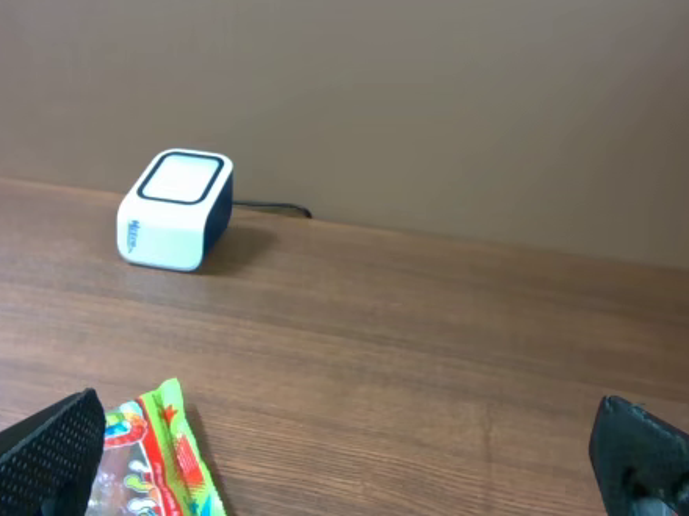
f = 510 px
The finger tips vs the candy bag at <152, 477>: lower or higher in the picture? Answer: higher
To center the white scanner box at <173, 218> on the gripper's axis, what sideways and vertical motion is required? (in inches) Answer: 7 left, then 5 down
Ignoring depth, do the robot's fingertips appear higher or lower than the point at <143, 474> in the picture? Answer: higher
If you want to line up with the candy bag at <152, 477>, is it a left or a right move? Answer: left
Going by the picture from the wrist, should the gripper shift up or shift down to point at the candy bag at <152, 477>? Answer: down
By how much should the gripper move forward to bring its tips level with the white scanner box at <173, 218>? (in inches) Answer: 15
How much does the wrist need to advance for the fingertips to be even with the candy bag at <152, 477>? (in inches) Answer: 4
